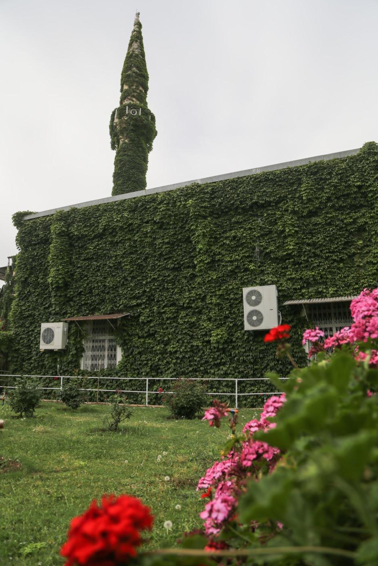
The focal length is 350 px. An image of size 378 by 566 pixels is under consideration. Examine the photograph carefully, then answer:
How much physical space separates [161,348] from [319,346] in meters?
8.95

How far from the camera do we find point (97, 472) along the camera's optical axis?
413 centimetres

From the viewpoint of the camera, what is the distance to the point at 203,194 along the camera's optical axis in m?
11.4

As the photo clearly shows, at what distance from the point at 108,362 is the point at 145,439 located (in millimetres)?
5948

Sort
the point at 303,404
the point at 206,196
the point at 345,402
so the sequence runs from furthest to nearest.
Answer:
the point at 206,196 > the point at 345,402 > the point at 303,404

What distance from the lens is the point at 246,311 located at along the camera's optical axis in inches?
387

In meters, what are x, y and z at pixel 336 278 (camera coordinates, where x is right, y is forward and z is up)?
(3.96, 9.46, 0.13)

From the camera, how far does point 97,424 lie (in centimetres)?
697

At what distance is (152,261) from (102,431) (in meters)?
6.21

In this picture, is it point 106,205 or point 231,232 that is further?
point 106,205

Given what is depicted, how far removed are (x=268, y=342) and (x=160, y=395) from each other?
3.48 meters

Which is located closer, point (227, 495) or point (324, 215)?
point (227, 495)

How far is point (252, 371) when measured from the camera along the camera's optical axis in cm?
975

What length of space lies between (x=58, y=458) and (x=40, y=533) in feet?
6.82

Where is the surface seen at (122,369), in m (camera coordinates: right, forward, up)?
(-2.07, 11.10, -2.71)

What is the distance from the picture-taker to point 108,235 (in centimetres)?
1248

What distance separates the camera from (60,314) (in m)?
12.4

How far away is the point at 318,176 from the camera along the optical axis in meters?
10.3

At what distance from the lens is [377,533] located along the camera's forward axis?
1.97ft

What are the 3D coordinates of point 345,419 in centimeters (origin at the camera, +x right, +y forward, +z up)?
(31, 69, -27)

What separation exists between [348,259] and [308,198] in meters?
2.10

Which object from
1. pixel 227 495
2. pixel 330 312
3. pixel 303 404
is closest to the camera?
pixel 303 404

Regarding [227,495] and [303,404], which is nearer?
[303,404]
